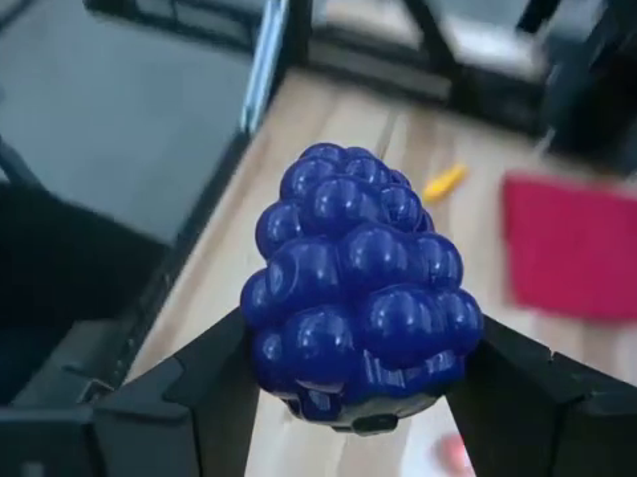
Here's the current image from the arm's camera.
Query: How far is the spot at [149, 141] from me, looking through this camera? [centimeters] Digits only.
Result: 46.9
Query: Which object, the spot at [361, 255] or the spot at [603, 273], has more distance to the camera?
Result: spot at [603, 273]
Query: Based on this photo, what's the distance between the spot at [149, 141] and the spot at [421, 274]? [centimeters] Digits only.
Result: 45.1
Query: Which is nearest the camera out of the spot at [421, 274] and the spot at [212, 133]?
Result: spot at [421, 274]
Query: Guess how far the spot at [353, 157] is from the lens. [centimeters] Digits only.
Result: 10.9
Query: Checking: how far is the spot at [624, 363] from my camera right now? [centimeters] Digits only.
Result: 39.0
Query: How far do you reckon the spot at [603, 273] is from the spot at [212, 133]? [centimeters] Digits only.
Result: 41.9
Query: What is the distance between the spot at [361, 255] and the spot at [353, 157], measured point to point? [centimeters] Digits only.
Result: 3.6
